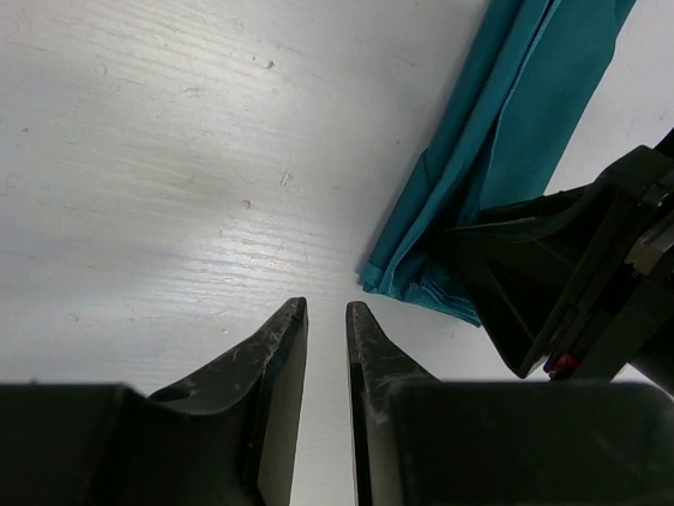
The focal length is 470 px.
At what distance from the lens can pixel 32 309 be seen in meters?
0.172

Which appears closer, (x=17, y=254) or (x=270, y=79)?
(x=17, y=254)

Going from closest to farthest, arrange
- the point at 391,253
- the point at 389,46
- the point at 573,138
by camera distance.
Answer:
the point at 389,46 → the point at 391,253 → the point at 573,138

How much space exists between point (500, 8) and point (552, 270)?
0.427ft

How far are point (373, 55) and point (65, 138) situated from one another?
0.125 meters

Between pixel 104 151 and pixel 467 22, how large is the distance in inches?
6.60

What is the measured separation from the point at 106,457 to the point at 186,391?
0.045m

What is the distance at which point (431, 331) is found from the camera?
26.9 cm

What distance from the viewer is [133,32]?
16.0cm

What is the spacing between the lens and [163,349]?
0.653 ft

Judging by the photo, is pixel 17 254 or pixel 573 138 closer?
pixel 17 254

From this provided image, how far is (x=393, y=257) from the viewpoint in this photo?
0.225 m

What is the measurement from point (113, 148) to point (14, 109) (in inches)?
1.20

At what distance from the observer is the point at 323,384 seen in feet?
0.801

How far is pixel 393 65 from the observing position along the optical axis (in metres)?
0.208

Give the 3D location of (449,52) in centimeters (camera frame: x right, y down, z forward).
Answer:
(5.2, -9.3, 21.9)

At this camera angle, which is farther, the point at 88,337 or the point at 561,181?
the point at 561,181

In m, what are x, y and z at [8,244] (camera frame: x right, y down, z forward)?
(-0.113, -0.003, 0.162)

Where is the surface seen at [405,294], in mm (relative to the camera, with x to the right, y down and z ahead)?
(35, 21, 236)

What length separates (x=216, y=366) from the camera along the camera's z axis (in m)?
0.092

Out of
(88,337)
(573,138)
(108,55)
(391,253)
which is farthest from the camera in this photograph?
(573,138)

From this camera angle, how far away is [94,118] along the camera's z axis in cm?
16.2

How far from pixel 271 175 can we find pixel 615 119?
22.4 cm
